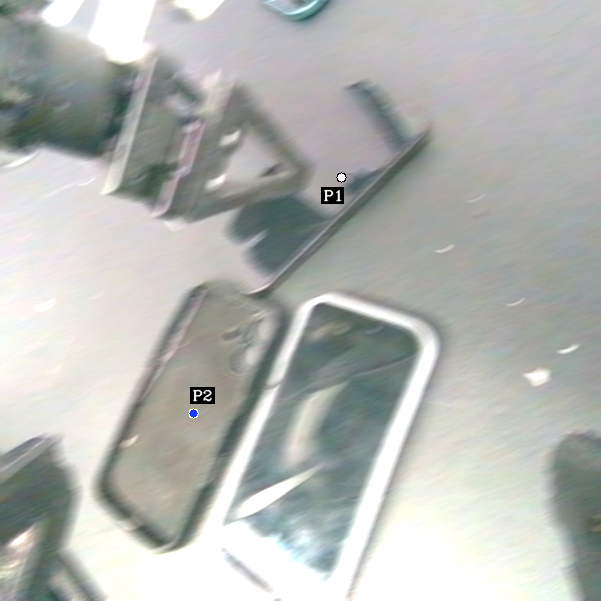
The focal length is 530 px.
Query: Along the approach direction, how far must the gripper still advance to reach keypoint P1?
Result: 10 inches.
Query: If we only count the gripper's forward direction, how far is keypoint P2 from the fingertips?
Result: 7 inches.
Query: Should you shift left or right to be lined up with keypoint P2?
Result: Left.
